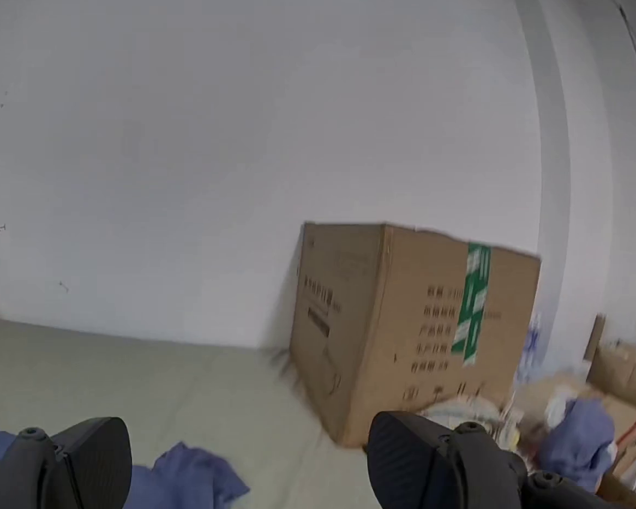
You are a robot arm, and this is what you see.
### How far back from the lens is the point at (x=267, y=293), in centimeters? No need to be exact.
115 cm.

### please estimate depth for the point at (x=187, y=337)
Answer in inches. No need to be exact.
42 in.

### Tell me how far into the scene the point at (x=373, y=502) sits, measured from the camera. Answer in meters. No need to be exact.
0.45 m.

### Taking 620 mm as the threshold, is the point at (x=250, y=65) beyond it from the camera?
Yes.

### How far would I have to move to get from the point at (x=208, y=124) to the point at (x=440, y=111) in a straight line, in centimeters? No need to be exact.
102 cm.

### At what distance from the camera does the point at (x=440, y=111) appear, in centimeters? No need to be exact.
130 cm.

